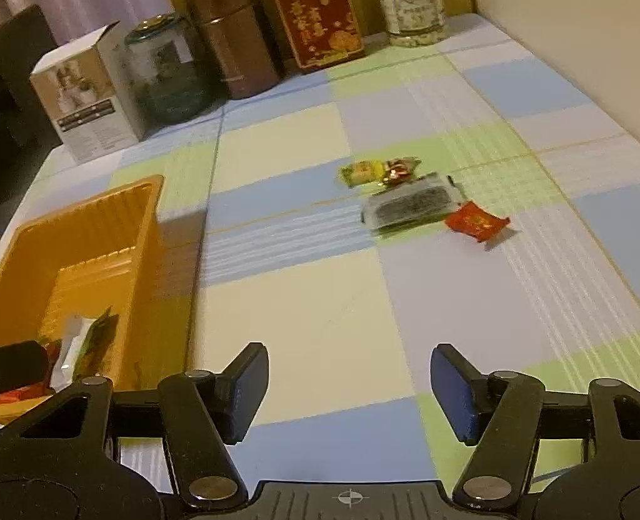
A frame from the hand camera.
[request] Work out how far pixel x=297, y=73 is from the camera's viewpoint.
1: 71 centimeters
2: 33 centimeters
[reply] 1
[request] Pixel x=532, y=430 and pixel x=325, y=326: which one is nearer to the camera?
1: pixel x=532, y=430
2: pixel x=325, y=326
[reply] 1
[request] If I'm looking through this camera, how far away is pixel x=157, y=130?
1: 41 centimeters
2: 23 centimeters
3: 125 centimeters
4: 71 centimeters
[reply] 4
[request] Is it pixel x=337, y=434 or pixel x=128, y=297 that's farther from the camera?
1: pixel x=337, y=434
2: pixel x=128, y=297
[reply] 2
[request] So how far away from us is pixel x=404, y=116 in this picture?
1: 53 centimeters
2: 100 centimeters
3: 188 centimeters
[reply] 1
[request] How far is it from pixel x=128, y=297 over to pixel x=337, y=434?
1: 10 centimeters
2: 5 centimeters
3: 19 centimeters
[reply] 3
